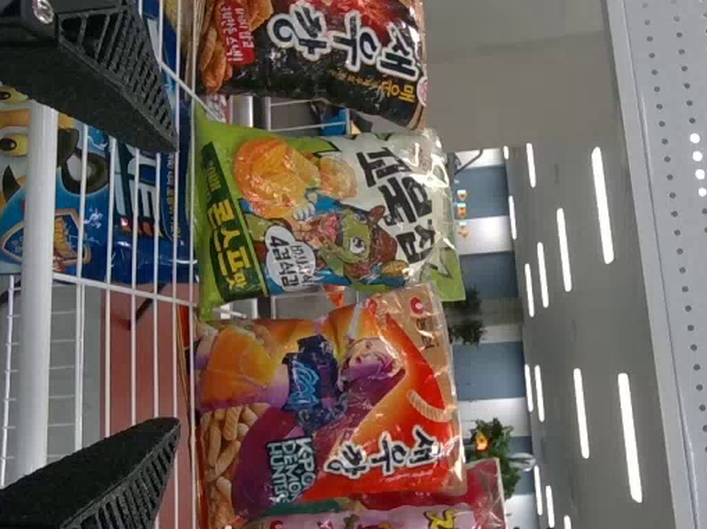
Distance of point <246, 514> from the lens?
approximately 36.8 cm
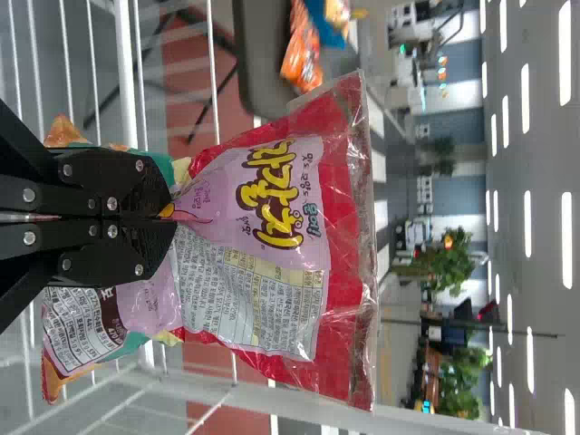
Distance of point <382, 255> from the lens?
approximately 617.4 cm
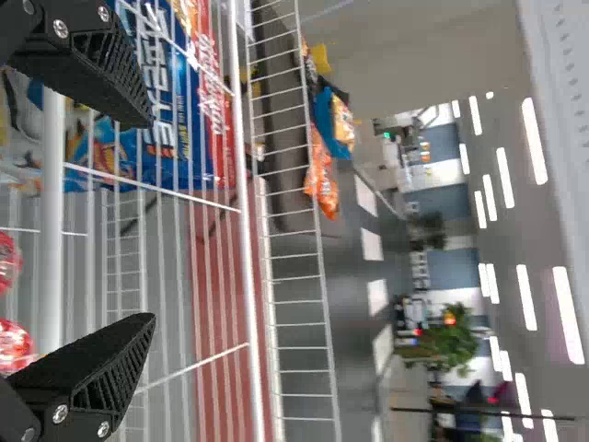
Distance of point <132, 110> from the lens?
approximately 14.3 cm
